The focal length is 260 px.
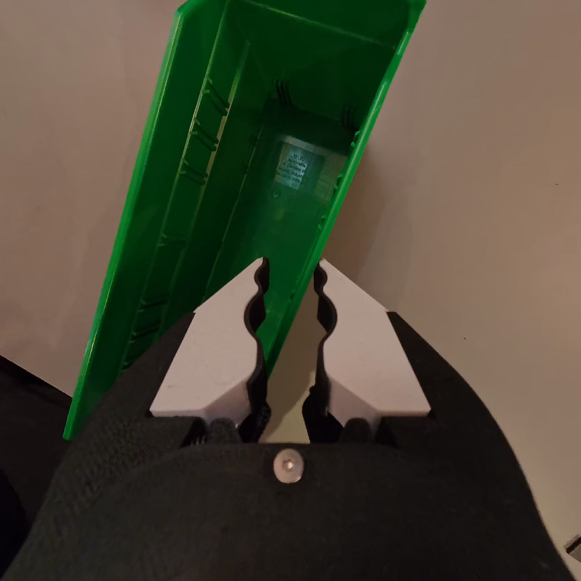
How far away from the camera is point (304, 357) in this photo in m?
0.241

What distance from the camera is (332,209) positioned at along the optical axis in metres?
0.121

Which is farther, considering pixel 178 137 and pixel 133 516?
pixel 178 137

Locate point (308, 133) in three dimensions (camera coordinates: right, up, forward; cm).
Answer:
(1.4, 12.4, 20.2)

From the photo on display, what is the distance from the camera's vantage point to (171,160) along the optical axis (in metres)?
0.144

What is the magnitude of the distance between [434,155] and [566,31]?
0.360ft

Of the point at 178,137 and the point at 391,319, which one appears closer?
the point at 391,319

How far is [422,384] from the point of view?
6.9 cm

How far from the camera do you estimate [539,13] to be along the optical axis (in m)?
0.174

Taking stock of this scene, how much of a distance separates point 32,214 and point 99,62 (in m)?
0.162

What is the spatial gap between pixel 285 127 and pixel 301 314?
0.156m

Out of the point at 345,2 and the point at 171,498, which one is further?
the point at 345,2

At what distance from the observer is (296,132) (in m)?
0.204

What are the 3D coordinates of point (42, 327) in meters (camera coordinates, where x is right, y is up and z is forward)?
(-0.269, -0.039, 0.287)

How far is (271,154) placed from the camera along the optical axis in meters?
0.209

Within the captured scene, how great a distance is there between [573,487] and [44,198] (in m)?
0.544

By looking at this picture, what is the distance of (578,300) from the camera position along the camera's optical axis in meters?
0.195
